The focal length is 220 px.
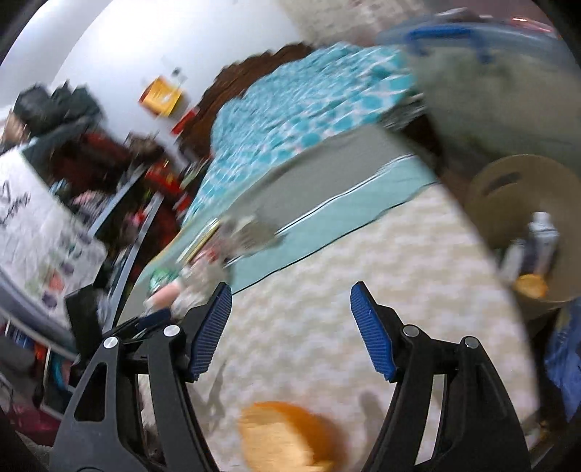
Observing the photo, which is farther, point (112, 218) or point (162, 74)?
point (162, 74)

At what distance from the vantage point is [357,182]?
1.093 ft

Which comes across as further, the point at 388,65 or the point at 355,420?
the point at 388,65

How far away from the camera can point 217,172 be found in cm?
104.9

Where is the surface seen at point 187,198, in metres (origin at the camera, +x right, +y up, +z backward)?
(-1.028, 0.357, -2.069)

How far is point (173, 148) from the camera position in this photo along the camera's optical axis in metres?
2.107

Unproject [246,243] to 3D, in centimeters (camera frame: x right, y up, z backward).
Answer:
(-7.3, -1.6, -36.4)

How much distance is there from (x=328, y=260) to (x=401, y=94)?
17.97 inches

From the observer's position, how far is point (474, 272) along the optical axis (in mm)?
146

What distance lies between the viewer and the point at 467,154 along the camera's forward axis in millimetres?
346

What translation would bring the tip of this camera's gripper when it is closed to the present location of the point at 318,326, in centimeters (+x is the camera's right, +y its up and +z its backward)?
(2.8, -6.0, -9.0)

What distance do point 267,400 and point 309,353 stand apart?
71 millimetres

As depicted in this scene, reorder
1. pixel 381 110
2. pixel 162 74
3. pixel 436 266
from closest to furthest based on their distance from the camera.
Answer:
pixel 436 266 < pixel 381 110 < pixel 162 74

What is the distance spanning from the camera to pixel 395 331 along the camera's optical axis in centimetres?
7.4

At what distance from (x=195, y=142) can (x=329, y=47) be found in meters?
1.634

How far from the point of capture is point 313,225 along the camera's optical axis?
0.331m

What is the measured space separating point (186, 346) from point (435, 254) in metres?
0.215

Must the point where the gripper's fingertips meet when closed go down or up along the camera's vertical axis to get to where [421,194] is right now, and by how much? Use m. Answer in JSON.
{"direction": "up", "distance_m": 0.084}

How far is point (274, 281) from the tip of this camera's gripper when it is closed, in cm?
17.8

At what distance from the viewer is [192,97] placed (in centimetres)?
185.1

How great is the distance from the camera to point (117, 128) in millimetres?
1771

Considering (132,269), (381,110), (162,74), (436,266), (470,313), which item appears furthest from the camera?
(162,74)

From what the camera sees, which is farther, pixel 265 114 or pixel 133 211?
pixel 133 211

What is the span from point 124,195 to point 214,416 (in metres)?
1.980

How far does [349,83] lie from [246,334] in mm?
902

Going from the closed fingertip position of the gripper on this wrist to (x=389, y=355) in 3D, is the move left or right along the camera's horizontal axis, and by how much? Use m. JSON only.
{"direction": "right", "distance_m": 0.034}

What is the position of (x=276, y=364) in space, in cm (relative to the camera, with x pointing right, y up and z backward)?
(-1.5, -14.2, -21.5)
